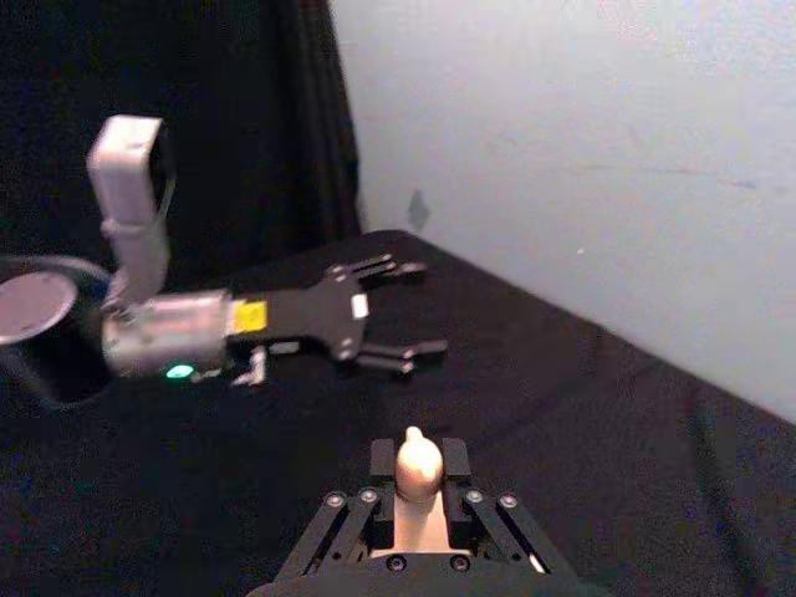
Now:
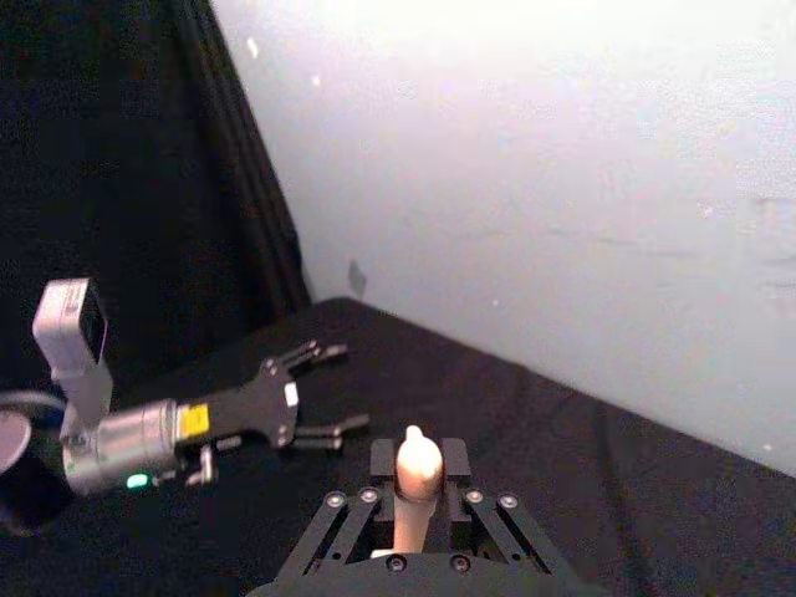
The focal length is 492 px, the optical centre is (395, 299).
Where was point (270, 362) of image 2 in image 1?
[338, 268]
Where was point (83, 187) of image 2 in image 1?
[145, 72]
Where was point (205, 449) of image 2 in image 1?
[258, 350]
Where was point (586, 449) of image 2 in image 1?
[674, 421]
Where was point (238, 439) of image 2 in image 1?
[295, 345]
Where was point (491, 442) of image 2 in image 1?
[562, 397]
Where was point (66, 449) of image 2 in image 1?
[110, 322]
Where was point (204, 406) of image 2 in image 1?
[262, 303]
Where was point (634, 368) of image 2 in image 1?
[746, 341]
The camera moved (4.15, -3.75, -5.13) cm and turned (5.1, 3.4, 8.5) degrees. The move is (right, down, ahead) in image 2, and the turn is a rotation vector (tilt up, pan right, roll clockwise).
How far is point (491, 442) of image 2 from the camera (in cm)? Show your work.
Match in image 1: (562, 397)
Lens distortion: small
Without the rotation = (562, 397) rotated by (-5.1, -3.4, -8.5) degrees = (549, 417)
Shift in x = 549 − 491 = 58 px
Pixels from centre = 549 − 395 = 154 px
Depth = (focal length × move right − pixels from centre × move ahead) / shift = (492 × 4.15 − 154 × (-5.13)) / 58 = (2041.8 − (-790.02)) / 58 = 2831.82 / 58 = 48.8 cm
